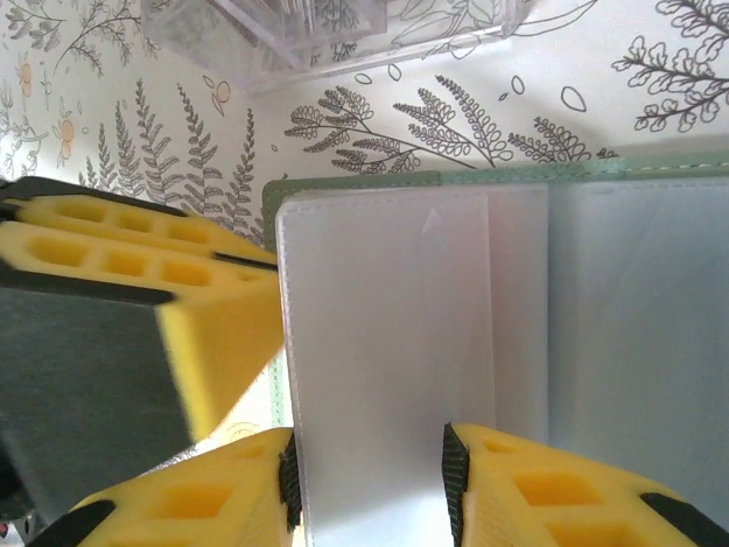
| farther object (the spot at pixel column 239, row 251 | the spot at pixel column 149, row 449) | the spot at pixel column 239, row 251 |
| distance the spot at pixel column 149, row 449 to the spot at pixel column 408, row 209 | 7.3 cm |
| 3D distance between the spot at pixel column 519, row 329 and the spot at pixel column 675, row 70 | 5.9 cm |
| the spot at pixel column 675, row 70 or the spot at pixel column 58, row 172 in front | the spot at pixel column 675, row 70 |
| depth to the spot at pixel column 397, row 322 | 8.7 cm |
| the spot at pixel column 408, row 209 depth from viewpoint | 8.5 cm |
| sensor-to-spot at pixel column 519, row 329 distance | 9.4 cm |
